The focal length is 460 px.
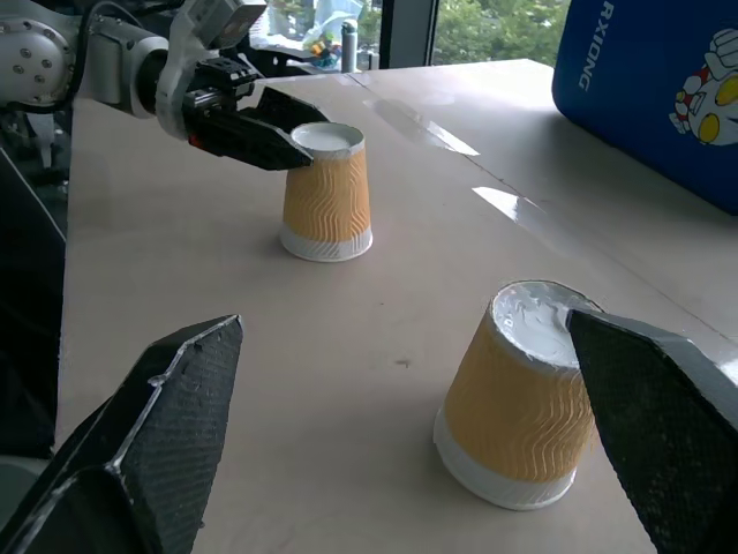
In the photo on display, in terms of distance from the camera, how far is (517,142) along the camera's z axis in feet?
1.742

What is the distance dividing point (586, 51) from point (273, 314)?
19.02 inches

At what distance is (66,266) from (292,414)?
0.695ft

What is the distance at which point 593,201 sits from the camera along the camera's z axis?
1.405ft

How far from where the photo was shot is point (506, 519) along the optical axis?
0.660 ft

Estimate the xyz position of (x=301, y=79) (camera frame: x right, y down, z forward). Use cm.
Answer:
(-9.4, -30.3, 69.7)

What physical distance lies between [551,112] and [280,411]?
56.0 cm

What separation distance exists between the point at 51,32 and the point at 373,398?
0.323 meters

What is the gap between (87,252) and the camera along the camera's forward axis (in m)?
0.338

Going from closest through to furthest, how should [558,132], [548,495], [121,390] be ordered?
[121,390] → [548,495] → [558,132]

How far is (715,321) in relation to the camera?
0.306 meters

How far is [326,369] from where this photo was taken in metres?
0.264

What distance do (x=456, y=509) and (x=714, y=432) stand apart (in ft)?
0.545

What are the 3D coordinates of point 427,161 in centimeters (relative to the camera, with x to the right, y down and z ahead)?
(6.8, -12.3, 48.5)

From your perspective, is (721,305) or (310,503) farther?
(721,305)

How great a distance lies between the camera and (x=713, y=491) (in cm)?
6.3

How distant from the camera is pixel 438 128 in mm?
556

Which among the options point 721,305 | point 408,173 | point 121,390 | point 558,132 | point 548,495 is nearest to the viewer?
point 121,390

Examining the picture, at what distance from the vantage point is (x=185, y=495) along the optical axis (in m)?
0.071

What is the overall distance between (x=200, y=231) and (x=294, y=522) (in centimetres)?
24.3

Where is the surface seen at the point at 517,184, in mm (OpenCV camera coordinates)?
(153, -92, 451)

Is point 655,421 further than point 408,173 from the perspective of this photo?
No

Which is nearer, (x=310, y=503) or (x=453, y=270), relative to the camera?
(x=310, y=503)
